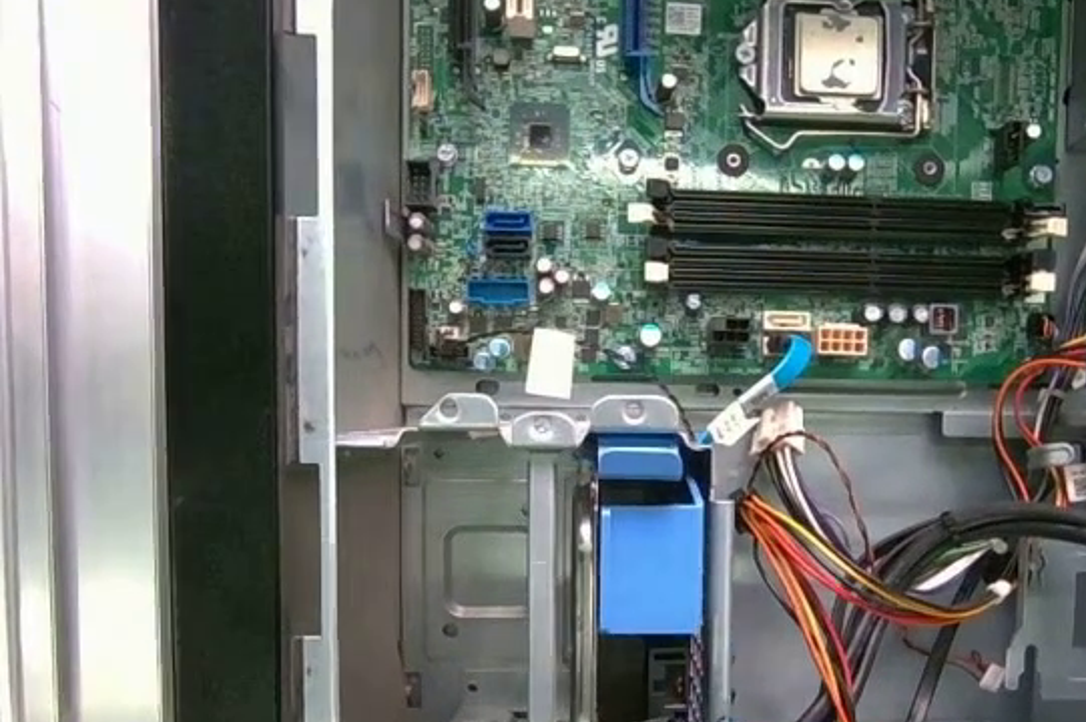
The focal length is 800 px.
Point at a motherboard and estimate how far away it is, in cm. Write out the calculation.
Pixel: (685, 167)
Edge pixels: (406, 175), (1056, 175)
Span in pixels = 1056 - 406 = 650 px
Physical span: about 24.6 cm
Distance = focal length * physical span / span in pixels = 800 * 24.6 / 650 = 30.3 cm
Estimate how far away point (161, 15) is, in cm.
13.3
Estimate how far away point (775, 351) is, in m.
0.29
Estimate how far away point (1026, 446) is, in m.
0.30
